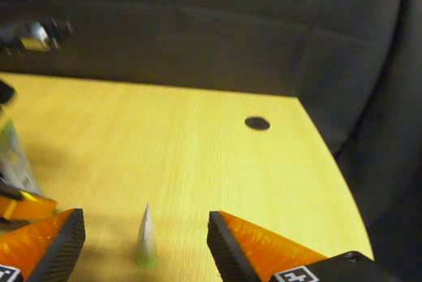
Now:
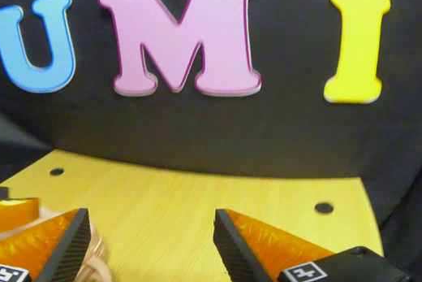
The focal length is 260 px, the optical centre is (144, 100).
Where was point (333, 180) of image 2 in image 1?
[267, 96]
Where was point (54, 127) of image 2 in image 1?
out of view
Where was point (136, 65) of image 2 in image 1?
out of view
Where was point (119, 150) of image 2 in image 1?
[13, 58]
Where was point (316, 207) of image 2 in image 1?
[248, 122]
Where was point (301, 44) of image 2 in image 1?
out of view
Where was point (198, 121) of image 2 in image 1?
[94, 8]
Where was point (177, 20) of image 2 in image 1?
out of view
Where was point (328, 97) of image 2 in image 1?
out of view
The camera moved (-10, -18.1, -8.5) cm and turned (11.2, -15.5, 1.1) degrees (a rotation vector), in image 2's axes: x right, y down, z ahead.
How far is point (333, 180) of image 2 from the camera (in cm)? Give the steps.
Match in image 1: (267, 96)
Lens distortion: too large to triangulate
Estimated depth ≈ 58.9 cm
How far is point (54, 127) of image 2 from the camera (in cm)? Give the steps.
Match in image 1: out of view, so can't triangulate
Estimated depth ≈ 90.0 cm
